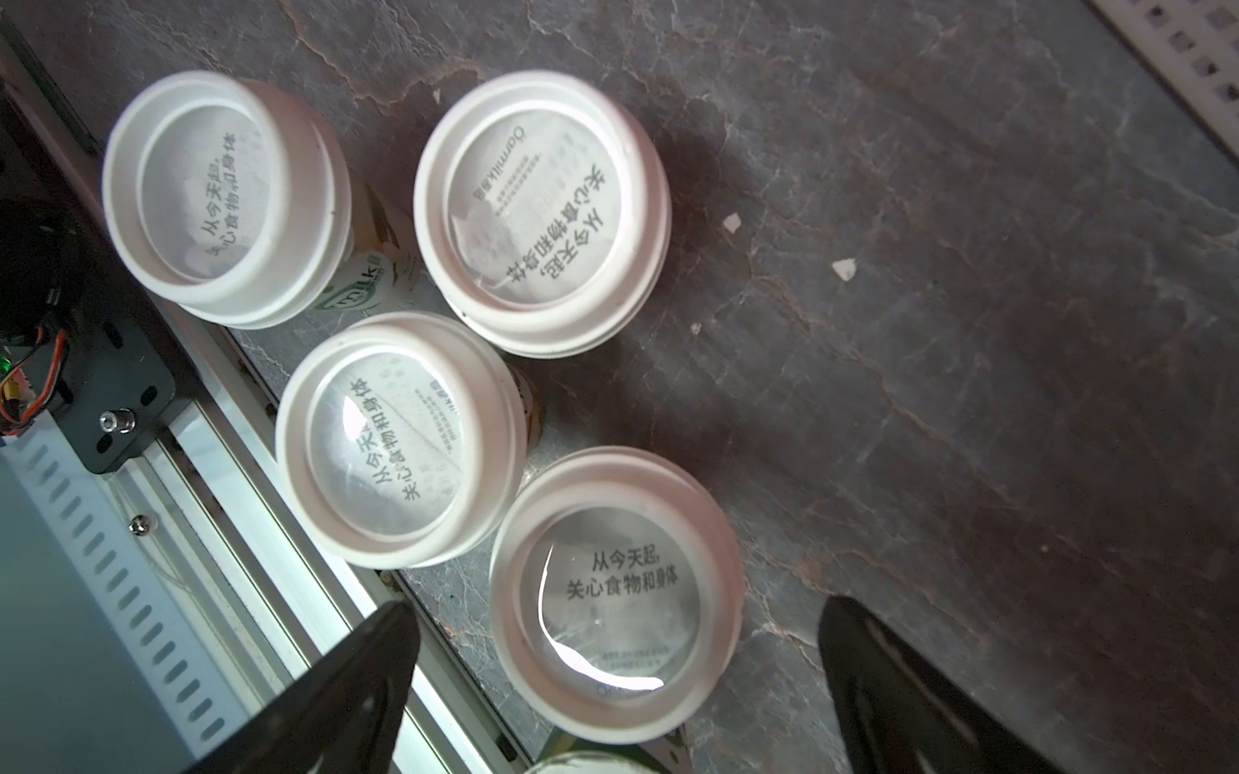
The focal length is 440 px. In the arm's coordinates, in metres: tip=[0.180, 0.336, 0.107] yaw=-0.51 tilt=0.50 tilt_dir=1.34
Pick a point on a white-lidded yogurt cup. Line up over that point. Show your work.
White-lidded yogurt cup: pixel (615, 589)
Where the gripper would land: (625, 585)
Error right in the image ≈ -0.003 m
Error up in the image ≈ -0.001 m
Image right, in the arm's axes = (cos(yaw), sin(yaw)) = (cos(-0.51), sin(-0.51)) = (0.873, -0.488)
Image up, in the arm's axes = (-sin(yaw), cos(yaw)) = (0.488, 0.873)
Move = error right * image right + error up * image up = -0.003 * (0.873, -0.488) + (-0.001) * (0.488, 0.873) = (-0.003, 0.001) m
New position = tip + move = (0.180, 0.336) + (-0.003, 0.001) = (0.177, 0.337) m
Length of the move = sqrt((-0.003)^2 + 0.001^2) = 0.003 m
Lined up before the move (within 0.02 m)? 0.003 < 0.02, so yes
